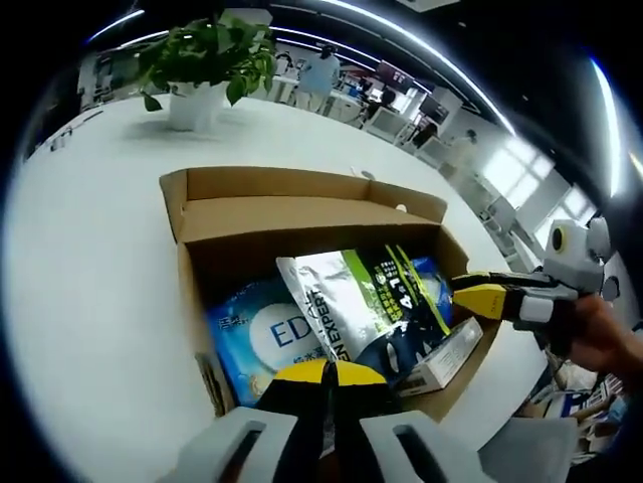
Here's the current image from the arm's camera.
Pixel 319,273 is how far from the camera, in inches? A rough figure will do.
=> Estimated at 6 inches.
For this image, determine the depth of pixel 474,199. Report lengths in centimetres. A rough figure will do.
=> Depth: 331 centimetres.
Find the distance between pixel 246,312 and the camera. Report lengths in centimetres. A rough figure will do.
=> That's 15 centimetres.
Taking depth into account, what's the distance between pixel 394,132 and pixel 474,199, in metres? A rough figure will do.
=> ~2.36 metres
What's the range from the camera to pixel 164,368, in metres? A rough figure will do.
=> 0.12 metres, roughly.
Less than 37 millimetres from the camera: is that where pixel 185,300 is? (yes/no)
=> no
